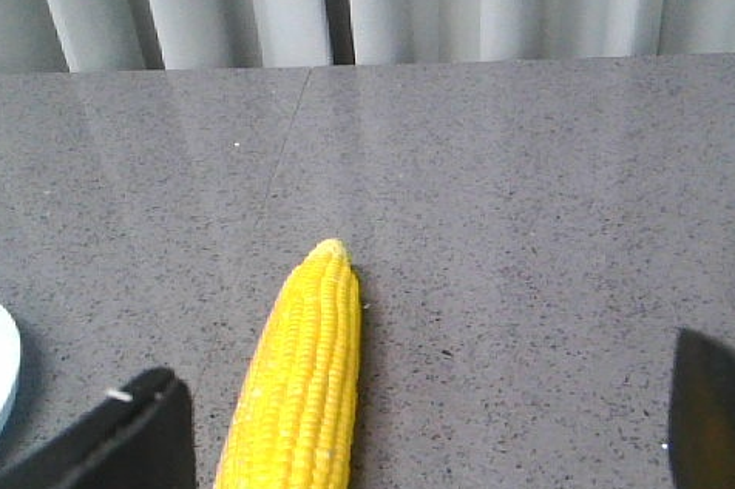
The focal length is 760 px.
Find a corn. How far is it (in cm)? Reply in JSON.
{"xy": [298, 398], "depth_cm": 30.9}
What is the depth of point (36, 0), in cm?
69.5
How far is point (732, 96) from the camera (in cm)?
60.3
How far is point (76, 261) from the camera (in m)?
0.466
